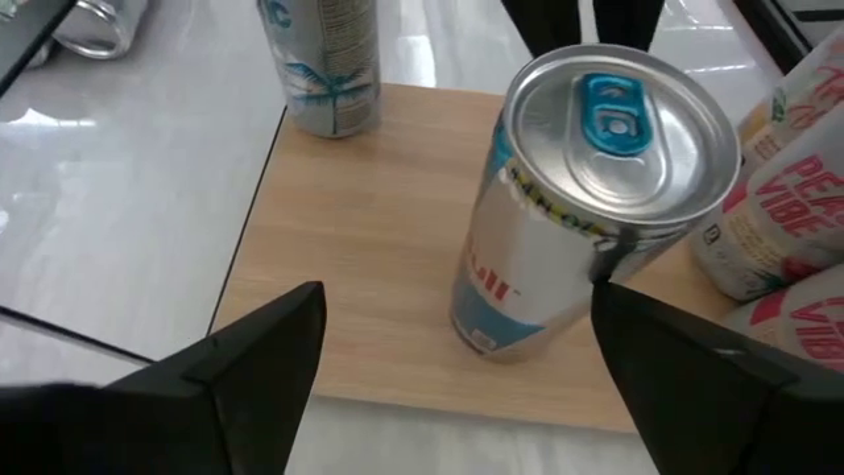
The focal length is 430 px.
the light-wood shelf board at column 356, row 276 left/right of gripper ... Left.
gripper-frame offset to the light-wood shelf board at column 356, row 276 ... Left 43 mm / down 42 mm / forward 104 mm.
